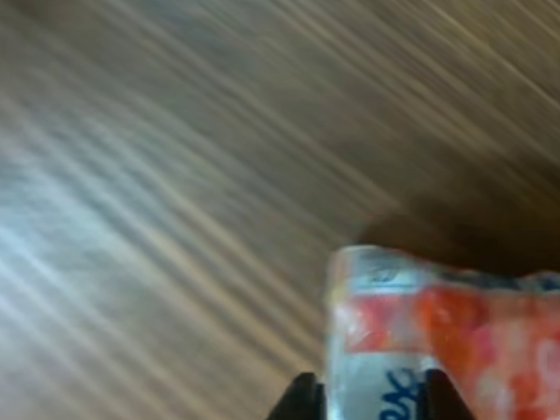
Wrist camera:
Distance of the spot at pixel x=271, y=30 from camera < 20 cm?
Yes

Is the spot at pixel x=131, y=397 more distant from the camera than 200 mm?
No

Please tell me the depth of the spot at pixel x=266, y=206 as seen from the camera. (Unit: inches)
5.1 in

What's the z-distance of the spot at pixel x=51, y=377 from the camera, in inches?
5.8 in

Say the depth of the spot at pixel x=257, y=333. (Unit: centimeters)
13.7 cm

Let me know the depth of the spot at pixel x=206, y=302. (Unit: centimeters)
13.7 cm

